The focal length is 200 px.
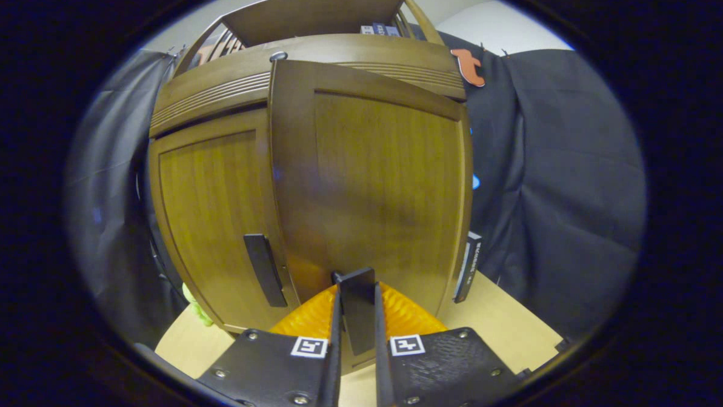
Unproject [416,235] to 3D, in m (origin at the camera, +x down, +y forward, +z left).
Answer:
(0.031, 0.162, -0.047)

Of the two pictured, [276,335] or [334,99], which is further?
[334,99]

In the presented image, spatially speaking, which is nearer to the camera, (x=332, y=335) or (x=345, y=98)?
(x=332, y=335)

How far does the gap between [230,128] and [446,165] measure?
17.7cm

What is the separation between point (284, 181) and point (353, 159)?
0.156ft

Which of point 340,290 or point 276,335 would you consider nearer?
point 276,335

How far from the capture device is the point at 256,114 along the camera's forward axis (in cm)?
10.7

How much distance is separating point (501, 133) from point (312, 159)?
796 millimetres

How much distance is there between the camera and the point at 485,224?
0.681m

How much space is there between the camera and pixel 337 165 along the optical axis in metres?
0.123

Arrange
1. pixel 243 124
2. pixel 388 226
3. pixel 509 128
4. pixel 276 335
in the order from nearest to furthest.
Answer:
1. pixel 276 335
2. pixel 243 124
3. pixel 388 226
4. pixel 509 128

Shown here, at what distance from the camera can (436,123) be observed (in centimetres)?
14.3

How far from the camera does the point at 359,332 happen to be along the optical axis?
123mm

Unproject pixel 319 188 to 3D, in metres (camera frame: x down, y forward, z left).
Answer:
(-0.010, 0.121, 0.026)

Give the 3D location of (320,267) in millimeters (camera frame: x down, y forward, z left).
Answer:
(52, 131, 29)

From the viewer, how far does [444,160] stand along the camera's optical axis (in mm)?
155

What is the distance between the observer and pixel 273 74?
0.296 ft

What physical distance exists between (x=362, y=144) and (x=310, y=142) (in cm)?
3.5

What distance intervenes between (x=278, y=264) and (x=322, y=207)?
0.064 meters

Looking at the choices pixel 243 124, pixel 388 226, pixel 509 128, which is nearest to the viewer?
pixel 243 124

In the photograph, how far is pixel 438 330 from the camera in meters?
0.072

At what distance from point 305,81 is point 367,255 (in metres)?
0.147

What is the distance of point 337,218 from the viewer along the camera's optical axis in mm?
130
